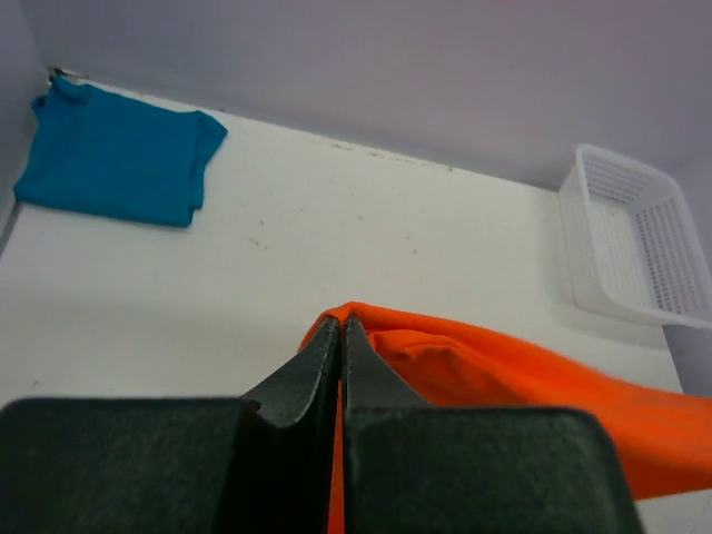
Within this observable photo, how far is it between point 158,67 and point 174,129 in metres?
0.113

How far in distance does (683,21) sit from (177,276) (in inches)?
31.69

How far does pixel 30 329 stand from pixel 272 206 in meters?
0.350

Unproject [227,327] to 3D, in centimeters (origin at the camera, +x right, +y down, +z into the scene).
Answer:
(-18.2, 7.7, 58.2)

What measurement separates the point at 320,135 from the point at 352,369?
75.4 cm

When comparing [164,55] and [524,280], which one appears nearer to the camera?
[164,55]

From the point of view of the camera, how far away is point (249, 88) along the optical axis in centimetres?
71.2

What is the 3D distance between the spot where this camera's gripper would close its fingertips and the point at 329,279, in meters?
0.514

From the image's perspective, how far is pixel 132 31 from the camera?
0.620 m

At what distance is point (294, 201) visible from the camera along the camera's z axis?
0.701 meters

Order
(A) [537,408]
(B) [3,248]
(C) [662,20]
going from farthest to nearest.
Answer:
1. (C) [662,20]
2. (B) [3,248]
3. (A) [537,408]

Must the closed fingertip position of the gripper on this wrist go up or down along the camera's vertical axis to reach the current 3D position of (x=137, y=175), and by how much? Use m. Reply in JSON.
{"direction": "up", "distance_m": 0.158}

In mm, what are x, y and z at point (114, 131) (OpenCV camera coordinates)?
(-357, -199, 614)

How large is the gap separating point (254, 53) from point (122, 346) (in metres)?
0.460

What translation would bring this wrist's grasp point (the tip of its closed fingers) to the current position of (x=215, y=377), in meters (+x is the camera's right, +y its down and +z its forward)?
(-0.180, 0.112, 0.402)

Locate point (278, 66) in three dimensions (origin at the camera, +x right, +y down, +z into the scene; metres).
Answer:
(-0.133, -0.320, 0.675)

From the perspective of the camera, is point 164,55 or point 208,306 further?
point 164,55

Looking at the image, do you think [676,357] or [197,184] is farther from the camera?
[676,357]

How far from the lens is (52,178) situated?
22.12 inches

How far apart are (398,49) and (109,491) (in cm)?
71.8

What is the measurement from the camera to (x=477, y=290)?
2.437 ft

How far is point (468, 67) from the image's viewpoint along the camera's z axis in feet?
2.233

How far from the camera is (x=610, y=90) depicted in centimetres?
72.6

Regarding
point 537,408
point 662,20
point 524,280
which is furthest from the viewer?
point 524,280

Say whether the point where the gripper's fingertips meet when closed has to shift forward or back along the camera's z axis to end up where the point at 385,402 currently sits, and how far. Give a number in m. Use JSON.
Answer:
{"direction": "back", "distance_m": 0.069}

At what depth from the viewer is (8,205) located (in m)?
0.556

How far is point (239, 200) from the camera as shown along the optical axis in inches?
26.35
